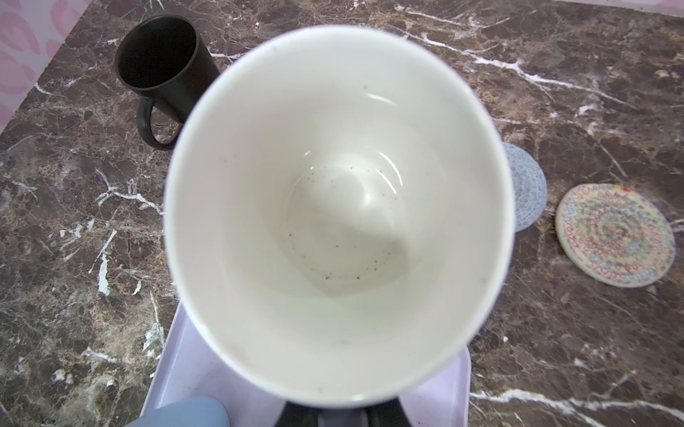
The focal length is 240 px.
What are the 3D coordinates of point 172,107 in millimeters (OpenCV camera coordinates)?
(-178, -105, 257)

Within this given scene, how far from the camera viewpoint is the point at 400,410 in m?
0.060

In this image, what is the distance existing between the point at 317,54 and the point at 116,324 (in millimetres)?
373

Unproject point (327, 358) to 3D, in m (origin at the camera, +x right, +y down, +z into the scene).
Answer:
(-0.003, 0.038, 0.068)

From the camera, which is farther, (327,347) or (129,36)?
(129,36)

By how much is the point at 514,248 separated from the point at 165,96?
15.52 inches

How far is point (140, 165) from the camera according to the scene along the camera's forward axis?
336 mm

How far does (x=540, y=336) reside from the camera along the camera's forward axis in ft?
0.785

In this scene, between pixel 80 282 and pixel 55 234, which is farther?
pixel 55 234

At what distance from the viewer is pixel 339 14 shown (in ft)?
1.235

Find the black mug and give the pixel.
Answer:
(166, 74)

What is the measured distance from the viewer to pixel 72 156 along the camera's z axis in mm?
351

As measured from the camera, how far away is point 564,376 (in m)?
0.229

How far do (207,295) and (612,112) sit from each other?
1.496ft

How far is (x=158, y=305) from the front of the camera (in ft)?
0.928

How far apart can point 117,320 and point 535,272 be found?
1.557ft

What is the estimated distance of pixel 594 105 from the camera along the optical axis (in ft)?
0.978

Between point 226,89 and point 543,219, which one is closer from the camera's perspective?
point 226,89
